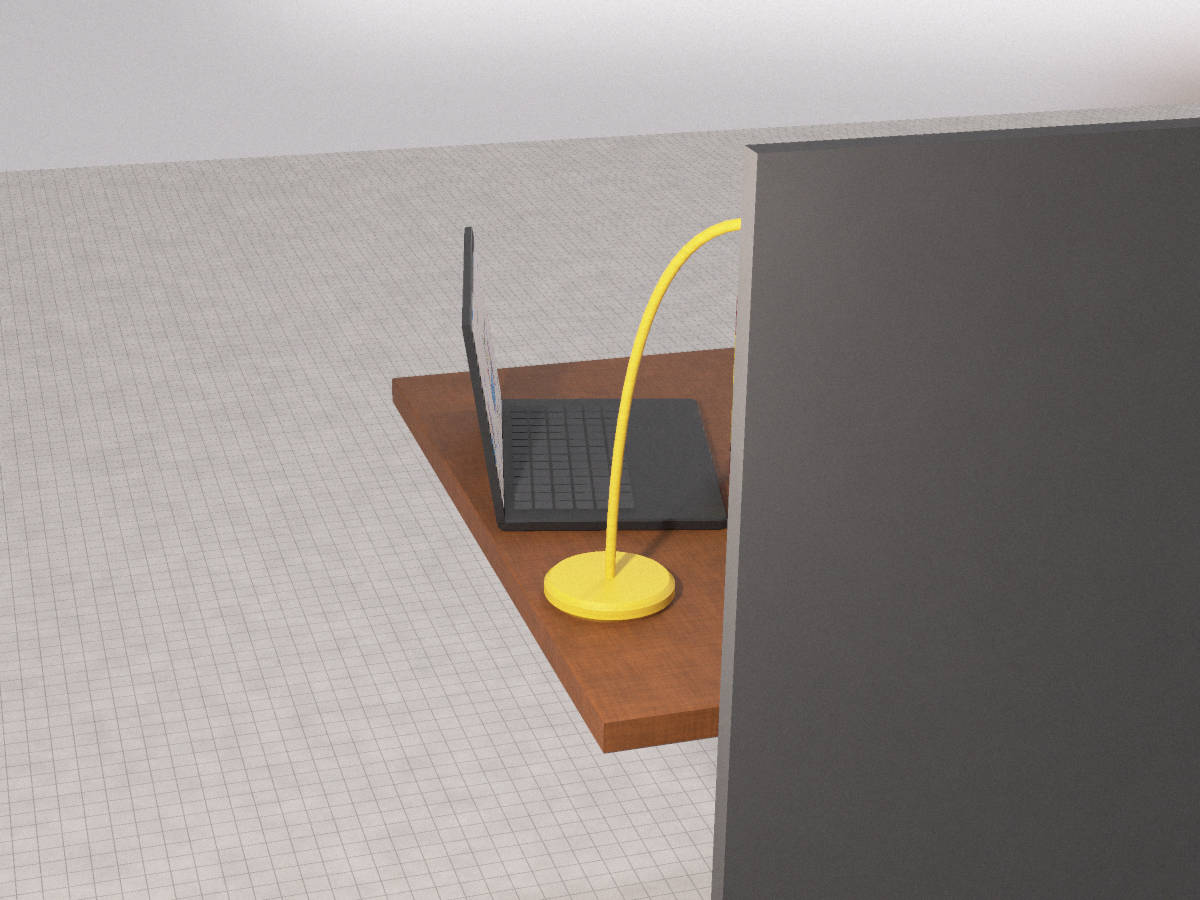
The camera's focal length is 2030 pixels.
**Depth to the laptop near [575, 448], please. Round it.**
2.0 meters

**Estimate how far the laptop near [575, 448] lies from the spot at pixel [649, 487] in the physical scene. Round it.**
0.1 meters

**If I'm looking through this camera, how far away is the spot at pixel [649, 487]? Round it.**
1.9 meters

**Tell me the distance from the viewpoint to the spot at pixel [596, 774]. Round it.**
2.9 meters

**depth of the spot at pixel [667, 573]
Round it.**
1.7 meters

**What's the depth of the spot at pixel [464, 785] in this frame? Round it.**
2.9 meters

